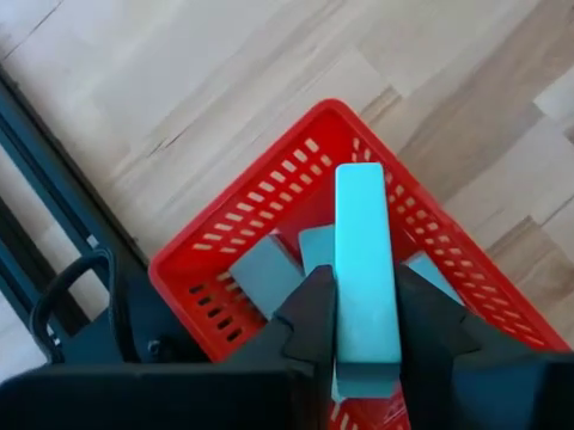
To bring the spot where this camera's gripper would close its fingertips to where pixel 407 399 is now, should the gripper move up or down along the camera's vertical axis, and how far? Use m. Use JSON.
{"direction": "down", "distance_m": 0.018}

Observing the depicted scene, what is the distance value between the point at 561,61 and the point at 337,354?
0.655ft

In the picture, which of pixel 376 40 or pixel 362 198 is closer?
pixel 362 198

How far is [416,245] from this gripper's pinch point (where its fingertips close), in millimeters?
92

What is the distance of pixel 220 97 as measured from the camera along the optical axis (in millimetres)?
230

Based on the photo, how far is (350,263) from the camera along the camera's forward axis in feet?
0.303

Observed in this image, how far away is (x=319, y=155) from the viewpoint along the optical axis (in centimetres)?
18.4

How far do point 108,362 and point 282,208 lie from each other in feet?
0.416

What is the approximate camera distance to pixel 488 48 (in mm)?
194

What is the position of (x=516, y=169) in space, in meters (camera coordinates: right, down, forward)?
(0.119, -0.024, 0.189)

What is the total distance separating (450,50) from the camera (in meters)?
0.198

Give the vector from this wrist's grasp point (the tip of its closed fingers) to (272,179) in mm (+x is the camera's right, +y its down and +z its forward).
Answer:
(-27, -36, 66)

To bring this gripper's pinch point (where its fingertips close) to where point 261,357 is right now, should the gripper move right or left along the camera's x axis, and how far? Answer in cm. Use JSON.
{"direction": "left", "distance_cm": 2.5}

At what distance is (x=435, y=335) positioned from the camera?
6.4cm

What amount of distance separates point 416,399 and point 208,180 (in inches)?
7.19

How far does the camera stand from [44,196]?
238 mm

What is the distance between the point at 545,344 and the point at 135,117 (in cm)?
24.3

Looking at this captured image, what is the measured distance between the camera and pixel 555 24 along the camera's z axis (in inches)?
7.31

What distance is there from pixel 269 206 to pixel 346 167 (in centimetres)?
8.6

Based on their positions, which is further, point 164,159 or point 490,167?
point 164,159

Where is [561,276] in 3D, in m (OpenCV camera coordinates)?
(0.140, 0.031, 0.183)

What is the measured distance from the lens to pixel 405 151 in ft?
0.667

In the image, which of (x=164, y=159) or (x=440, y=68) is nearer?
(x=440, y=68)

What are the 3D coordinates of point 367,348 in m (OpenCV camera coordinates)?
(0.017, 0.027, 0.078)

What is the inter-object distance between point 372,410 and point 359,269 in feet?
0.474

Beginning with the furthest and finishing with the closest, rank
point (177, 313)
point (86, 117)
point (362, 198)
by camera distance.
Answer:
point (86, 117)
point (177, 313)
point (362, 198)

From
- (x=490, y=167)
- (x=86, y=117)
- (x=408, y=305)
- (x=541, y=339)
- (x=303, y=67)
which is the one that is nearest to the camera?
(x=408, y=305)
